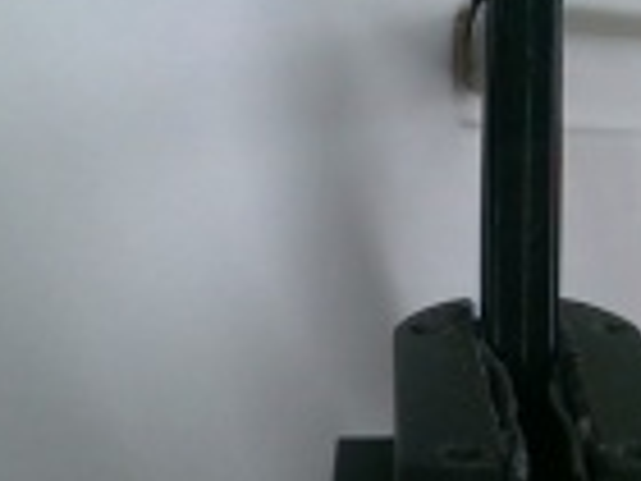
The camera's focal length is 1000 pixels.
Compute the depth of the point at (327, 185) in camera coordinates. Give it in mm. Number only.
216
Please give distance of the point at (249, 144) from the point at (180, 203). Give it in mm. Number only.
19
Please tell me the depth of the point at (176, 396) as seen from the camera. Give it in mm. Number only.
210
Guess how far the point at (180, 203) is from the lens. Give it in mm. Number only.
211
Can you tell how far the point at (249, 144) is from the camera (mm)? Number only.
213
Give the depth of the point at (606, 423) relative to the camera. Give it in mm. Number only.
84
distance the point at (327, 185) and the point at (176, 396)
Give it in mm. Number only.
55
